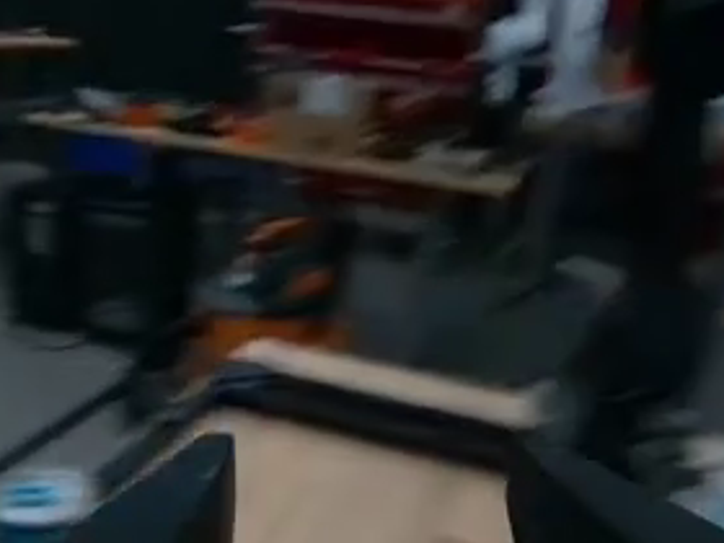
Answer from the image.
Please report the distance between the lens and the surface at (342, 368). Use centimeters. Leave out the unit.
91.2
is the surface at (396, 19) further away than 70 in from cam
Yes
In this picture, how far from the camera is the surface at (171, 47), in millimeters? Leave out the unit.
4459
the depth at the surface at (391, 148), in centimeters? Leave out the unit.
302.3
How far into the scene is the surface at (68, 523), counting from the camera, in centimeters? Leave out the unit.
38.4
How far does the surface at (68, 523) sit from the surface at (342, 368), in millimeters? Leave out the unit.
540
